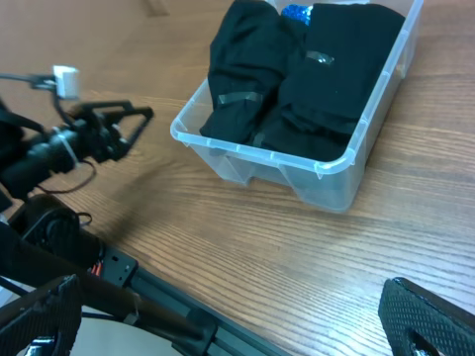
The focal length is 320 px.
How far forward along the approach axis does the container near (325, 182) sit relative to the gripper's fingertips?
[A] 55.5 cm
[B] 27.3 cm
[B] 27.3 cm
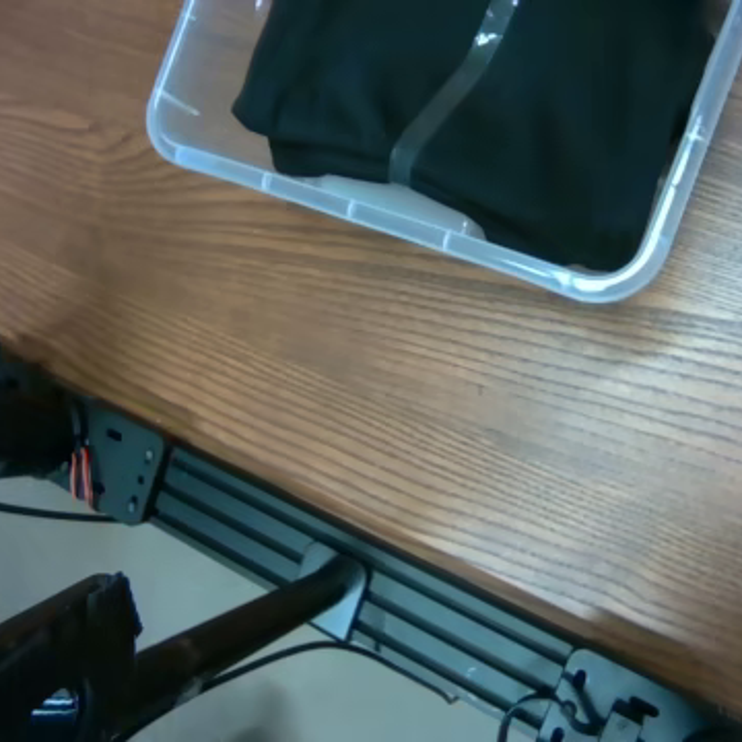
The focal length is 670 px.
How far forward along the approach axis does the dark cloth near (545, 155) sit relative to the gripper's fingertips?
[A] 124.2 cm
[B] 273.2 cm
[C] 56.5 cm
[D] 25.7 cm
[D] 25.7 cm
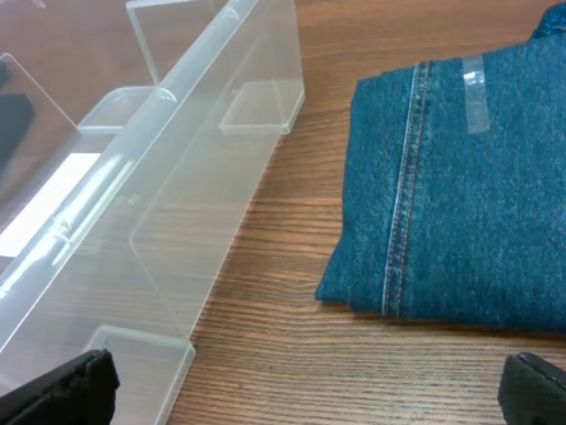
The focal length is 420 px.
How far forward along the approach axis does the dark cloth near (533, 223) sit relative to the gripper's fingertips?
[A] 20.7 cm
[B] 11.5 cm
[B] 11.5 cm
